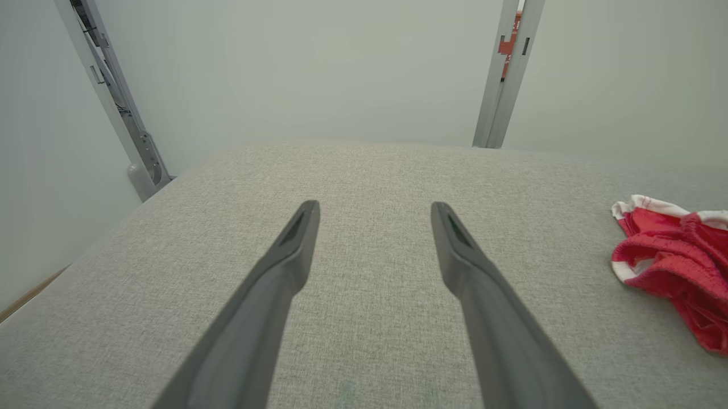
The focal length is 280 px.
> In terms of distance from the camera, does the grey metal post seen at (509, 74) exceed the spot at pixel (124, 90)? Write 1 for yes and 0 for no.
0
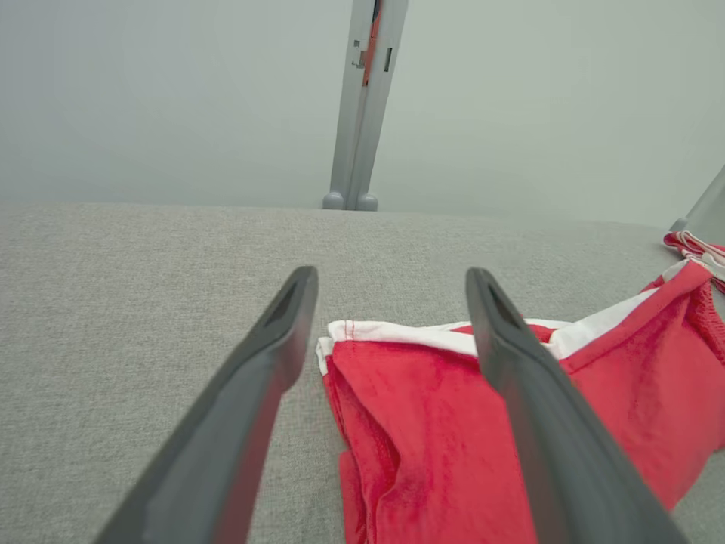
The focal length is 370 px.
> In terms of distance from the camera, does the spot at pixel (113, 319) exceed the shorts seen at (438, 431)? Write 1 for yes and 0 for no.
1
